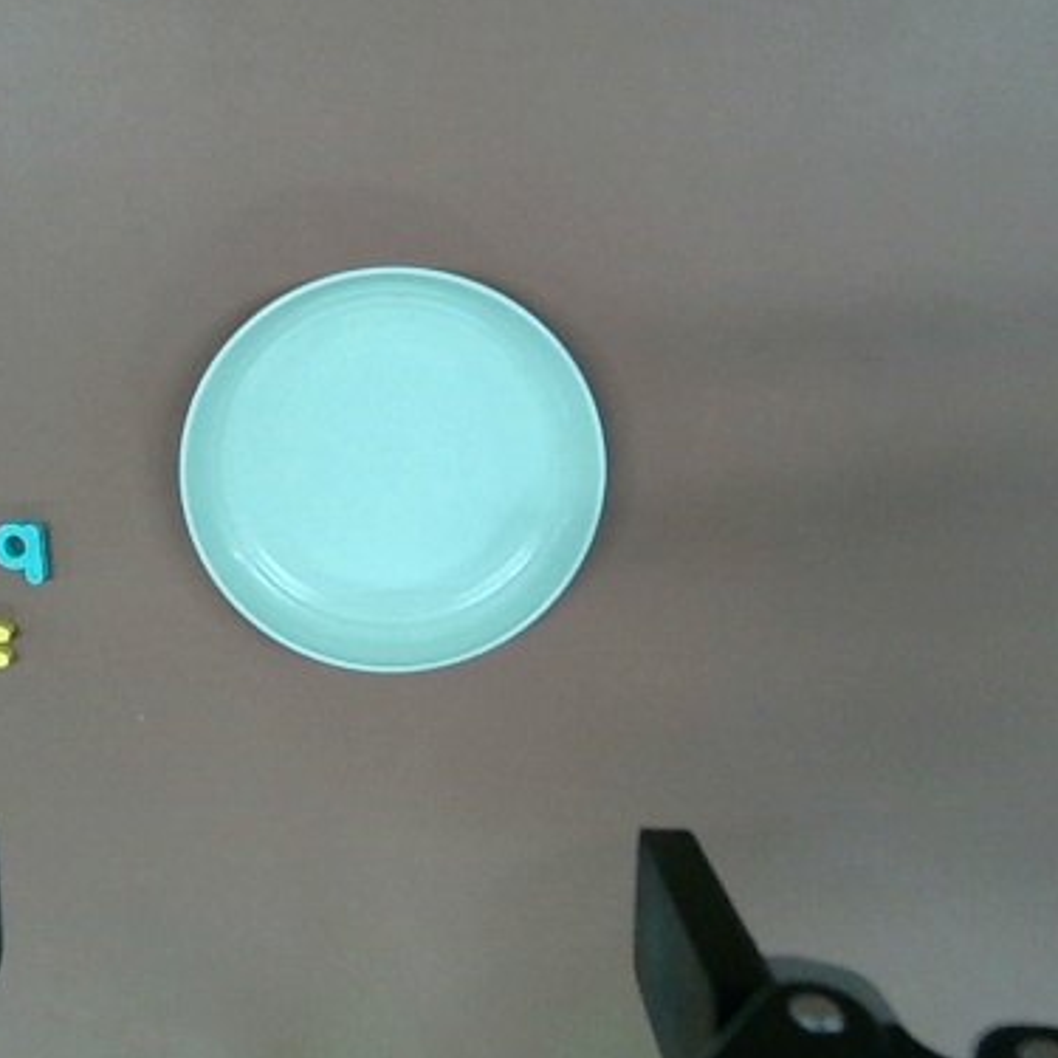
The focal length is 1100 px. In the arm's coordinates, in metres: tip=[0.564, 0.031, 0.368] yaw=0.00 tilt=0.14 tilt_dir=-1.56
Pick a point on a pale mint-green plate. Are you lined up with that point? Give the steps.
Pale mint-green plate: at (396, 444)
Spot straight below the gripper: (365, 384)
Gap right in the picture ≈ 0.014 m
Gap up in the picture ≈ -0.030 m
Picture right, in the arm's axes = (cos(yaw), sin(yaw)) = (cos(0.00), sin(0.00)) = (1.000, 0.000)
Picture up, in the arm's axes = (-sin(yaw), cos(yaw)) = (0.000, 1.000)
Move = gap right × picture right + gap up × picture up = 0.014 × (1.000, 0.000) + (-0.030) × (0.000, 1.000) = (0.014, -0.030) m
New position = tip + move = (0.564, 0.031) + (0.014, -0.030) = (0.578, 0.001) m
Length of the move = √(0.014² + (-0.030)²) = 0.033 m
Lined up (within 0.02 m)? 0.033 ≥ 0.02, so no
